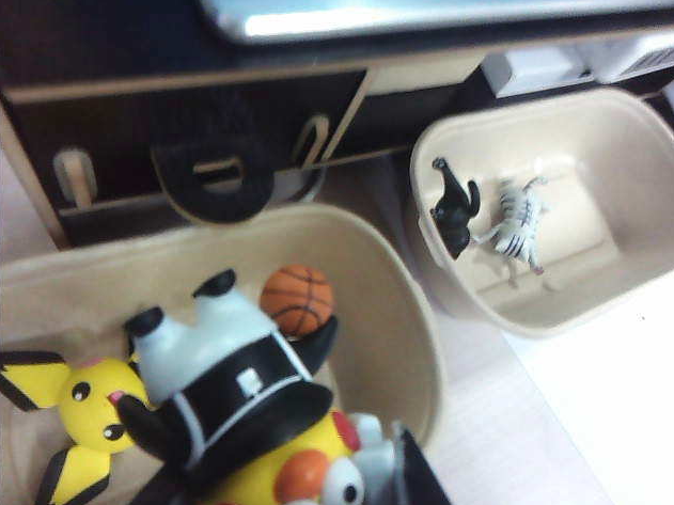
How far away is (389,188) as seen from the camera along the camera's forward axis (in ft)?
0.86

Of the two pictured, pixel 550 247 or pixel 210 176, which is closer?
pixel 210 176

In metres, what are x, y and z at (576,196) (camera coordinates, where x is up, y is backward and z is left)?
(0.035, -0.305, -0.151)

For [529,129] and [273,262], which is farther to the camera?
[529,129]

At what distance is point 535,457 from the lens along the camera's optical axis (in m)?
0.24

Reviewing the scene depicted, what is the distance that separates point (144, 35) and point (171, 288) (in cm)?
9.5

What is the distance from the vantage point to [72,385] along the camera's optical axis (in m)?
0.17

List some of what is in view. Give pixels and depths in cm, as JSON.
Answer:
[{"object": "thin dark doll", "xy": [455, 205], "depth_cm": 22.2}, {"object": "orange ball", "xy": [297, 298], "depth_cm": 9.8}, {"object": "blue-white doll", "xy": [225, 388], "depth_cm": 8.2}]

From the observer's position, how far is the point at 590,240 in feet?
0.97

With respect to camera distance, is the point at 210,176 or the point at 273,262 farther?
the point at 273,262

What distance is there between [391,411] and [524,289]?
11.9 centimetres

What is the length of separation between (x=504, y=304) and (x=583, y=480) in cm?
9.4

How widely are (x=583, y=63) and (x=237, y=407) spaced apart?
0.26 meters

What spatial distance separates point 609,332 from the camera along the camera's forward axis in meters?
0.28

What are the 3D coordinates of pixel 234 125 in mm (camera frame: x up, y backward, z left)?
(39, -151, 32)

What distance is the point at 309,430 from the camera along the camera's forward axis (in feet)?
0.27

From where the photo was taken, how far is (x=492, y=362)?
0.25 metres

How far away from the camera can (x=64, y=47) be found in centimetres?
11.2
